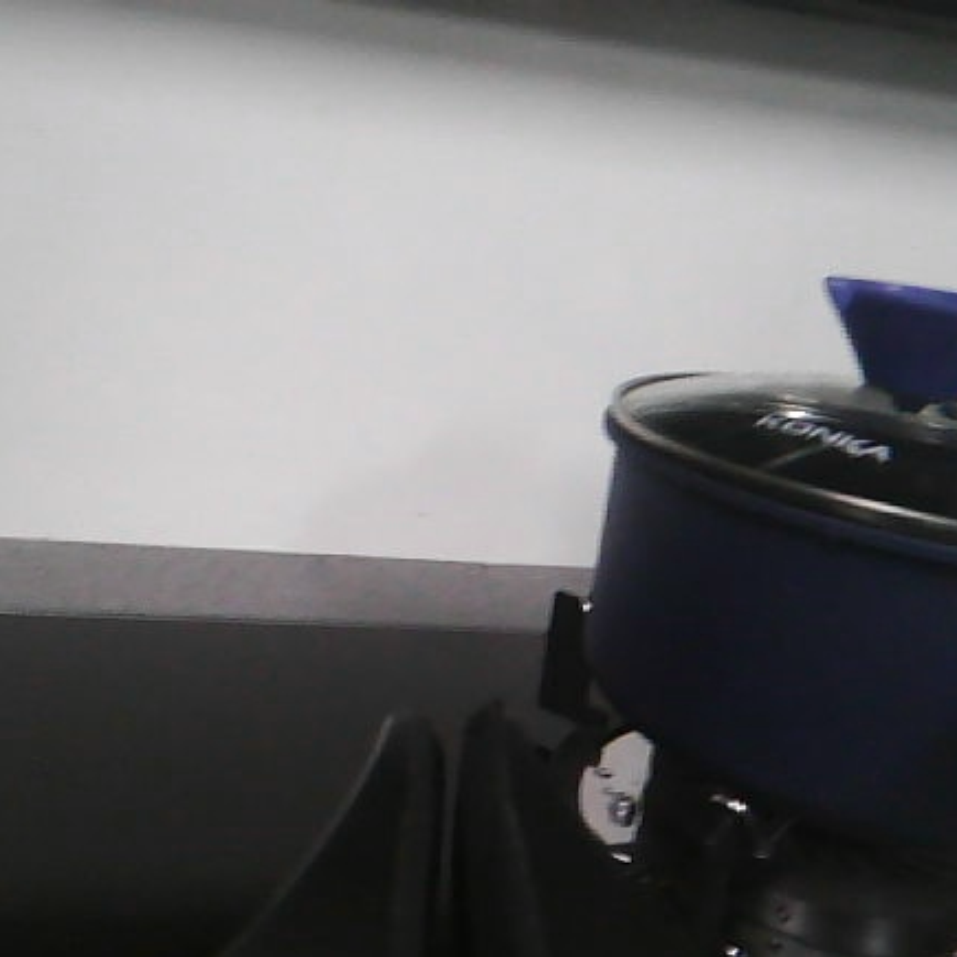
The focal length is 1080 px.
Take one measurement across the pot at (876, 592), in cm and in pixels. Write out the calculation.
Physical size ≈ 14.1 cm
Edges: (855, 832), (911, 287)
Apparent size = √((911 - 855)² + (832 - 287)²) = 548 px
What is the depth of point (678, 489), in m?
0.281
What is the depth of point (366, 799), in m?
0.091
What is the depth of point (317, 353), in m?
0.546
